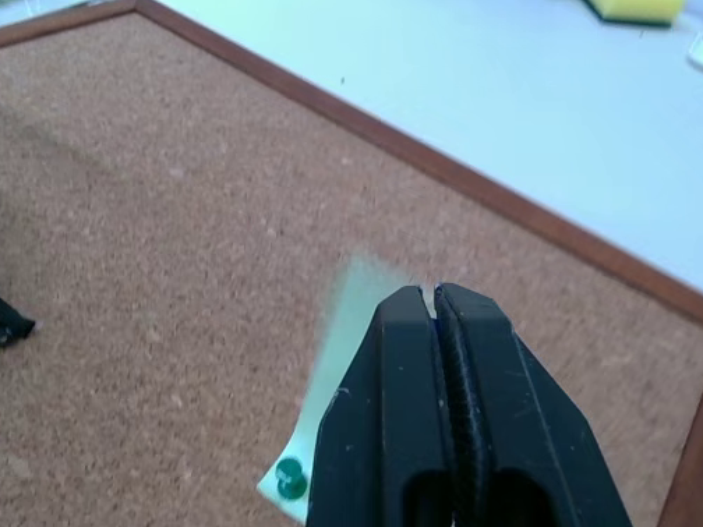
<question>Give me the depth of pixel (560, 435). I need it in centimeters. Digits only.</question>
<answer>6.3</answer>
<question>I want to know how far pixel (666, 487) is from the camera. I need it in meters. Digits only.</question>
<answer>0.163</answer>
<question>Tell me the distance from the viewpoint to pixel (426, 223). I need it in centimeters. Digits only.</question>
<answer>23.5</answer>
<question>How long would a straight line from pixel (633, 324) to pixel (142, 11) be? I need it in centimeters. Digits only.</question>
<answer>33.2</answer>
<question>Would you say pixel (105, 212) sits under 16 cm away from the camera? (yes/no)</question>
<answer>no</answer>
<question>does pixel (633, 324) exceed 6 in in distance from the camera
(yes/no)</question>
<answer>yes</answer>
